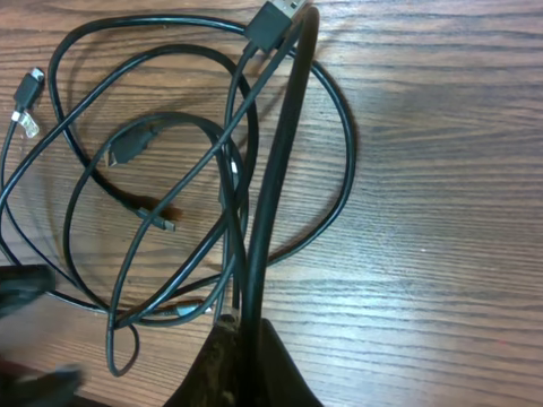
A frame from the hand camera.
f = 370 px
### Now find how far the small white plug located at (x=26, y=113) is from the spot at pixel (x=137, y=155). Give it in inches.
3.7 inches

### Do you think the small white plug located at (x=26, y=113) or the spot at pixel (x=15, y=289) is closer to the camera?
The spot at pixel (x=15, y=289)

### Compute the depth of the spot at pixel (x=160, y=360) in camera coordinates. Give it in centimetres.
31.7 centimetres

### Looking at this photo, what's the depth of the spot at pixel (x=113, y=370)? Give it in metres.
0.328 metres

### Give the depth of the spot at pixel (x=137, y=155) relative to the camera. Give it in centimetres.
23.8 centimetres

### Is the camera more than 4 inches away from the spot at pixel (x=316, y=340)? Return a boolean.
True

